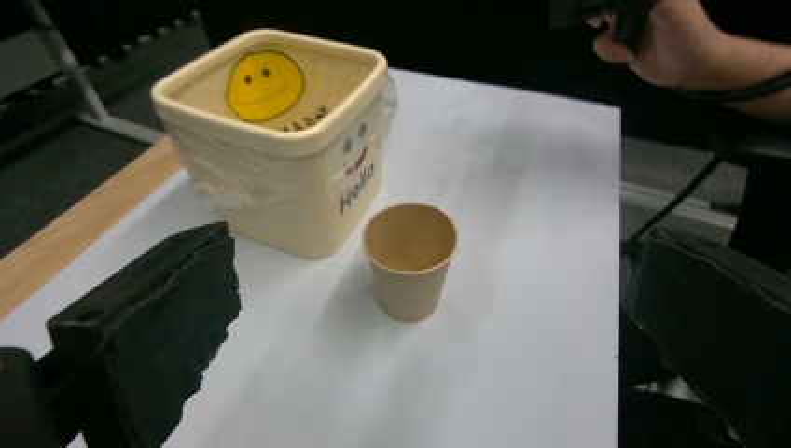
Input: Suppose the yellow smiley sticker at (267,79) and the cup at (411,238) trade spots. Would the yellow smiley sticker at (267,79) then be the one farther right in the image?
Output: yes
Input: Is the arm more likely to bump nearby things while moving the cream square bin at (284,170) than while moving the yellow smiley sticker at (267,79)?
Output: yes
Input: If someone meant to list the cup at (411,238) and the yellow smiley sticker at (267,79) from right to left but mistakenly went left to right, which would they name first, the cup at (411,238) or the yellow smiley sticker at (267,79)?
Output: the yellow smiley sticker
